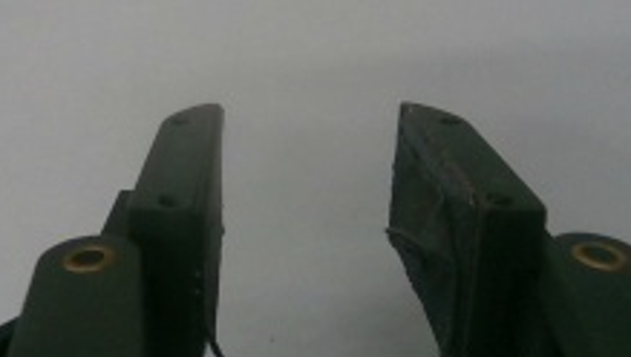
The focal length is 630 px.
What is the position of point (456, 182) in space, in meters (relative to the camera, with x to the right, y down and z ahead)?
(0.017, 0.000, 0.080)

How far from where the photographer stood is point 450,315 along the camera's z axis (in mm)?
82

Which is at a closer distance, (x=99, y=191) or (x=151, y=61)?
(x=99, y=191)

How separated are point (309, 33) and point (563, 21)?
65mm

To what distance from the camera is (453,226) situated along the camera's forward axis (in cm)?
8.1

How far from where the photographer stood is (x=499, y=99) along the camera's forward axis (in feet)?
0.498

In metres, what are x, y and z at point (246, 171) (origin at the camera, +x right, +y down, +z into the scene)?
(-0.017, -0.002, 0.155)

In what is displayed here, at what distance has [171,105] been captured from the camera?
170 millimetres

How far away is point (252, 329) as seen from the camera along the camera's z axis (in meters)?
0.135

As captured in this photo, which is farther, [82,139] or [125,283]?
[82,139]

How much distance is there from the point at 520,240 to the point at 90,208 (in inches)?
4.57

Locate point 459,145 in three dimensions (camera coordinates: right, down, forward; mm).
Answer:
(19, -5, 87)

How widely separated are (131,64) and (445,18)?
0.297 feet

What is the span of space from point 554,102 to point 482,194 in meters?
0.084

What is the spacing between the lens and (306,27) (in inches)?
6.87

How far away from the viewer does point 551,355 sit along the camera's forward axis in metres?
0.068

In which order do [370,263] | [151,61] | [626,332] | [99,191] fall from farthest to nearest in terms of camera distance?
[151,61]
[99,191]
[370,263]
[626,332]

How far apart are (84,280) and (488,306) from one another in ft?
0.150

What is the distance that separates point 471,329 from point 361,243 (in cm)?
6.3

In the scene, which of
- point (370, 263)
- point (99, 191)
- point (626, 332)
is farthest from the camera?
point (99, 191)

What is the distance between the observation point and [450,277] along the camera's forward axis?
81 mm

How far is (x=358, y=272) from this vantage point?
13.7 cm

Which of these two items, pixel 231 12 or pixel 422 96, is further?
pixel 231 12
